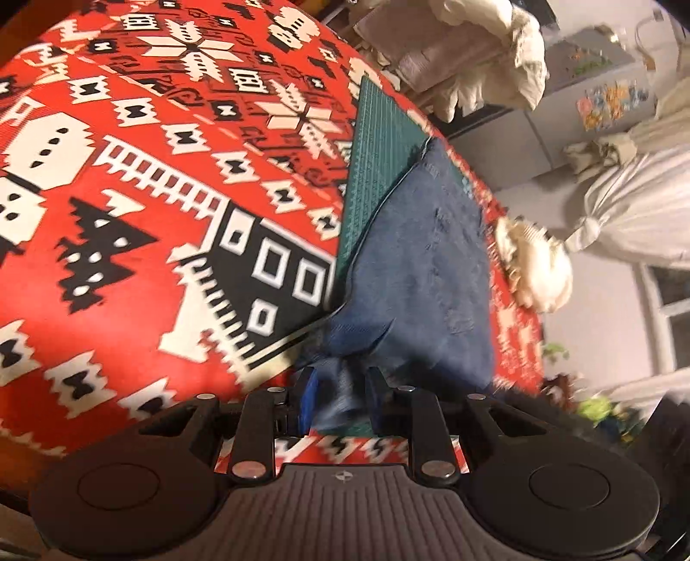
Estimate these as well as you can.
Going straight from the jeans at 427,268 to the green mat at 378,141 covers 6.5 in.
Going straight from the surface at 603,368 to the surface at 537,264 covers 42.0 in.
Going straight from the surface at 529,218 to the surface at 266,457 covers 78.9 in.
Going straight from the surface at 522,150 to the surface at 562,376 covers 49.0 in.
